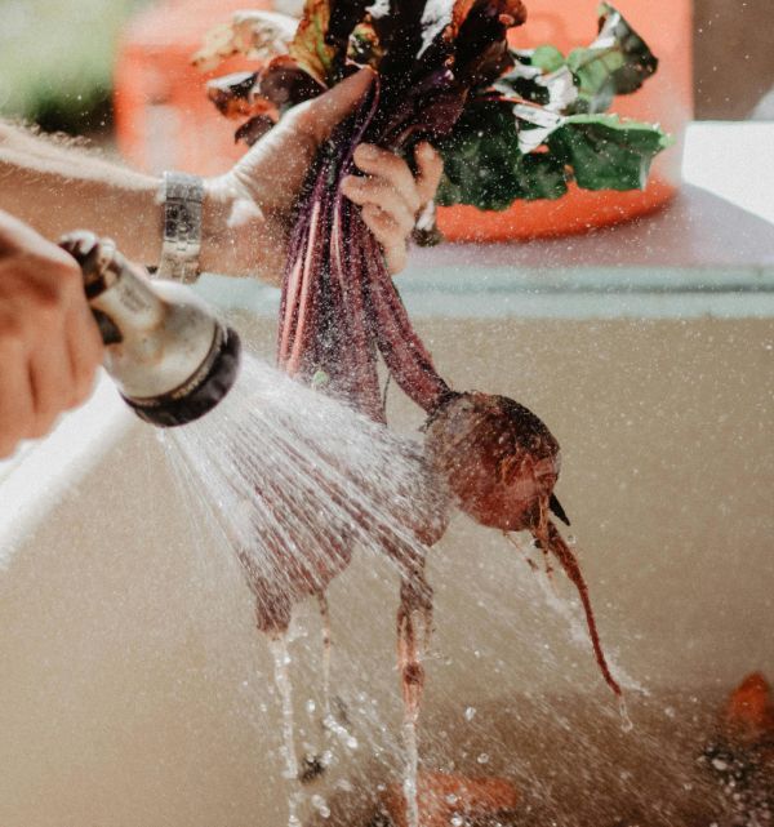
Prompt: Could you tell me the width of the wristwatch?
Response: 22 millimeters

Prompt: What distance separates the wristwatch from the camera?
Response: 880 millimeters

